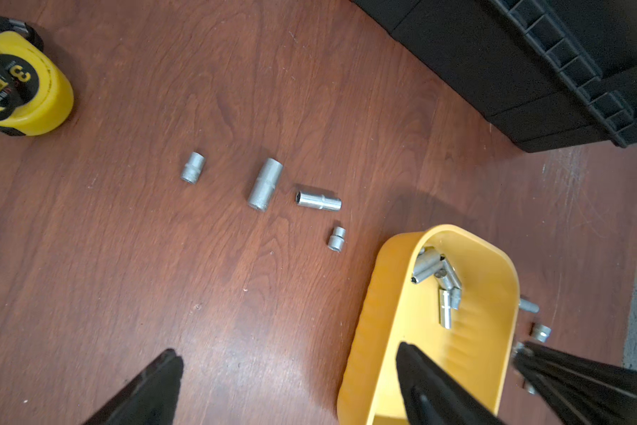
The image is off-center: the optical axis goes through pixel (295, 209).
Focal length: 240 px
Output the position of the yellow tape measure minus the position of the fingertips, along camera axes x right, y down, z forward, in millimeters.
[-186, -131, 64]
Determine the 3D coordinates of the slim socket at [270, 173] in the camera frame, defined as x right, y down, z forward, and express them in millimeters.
[-21, -39, 225]
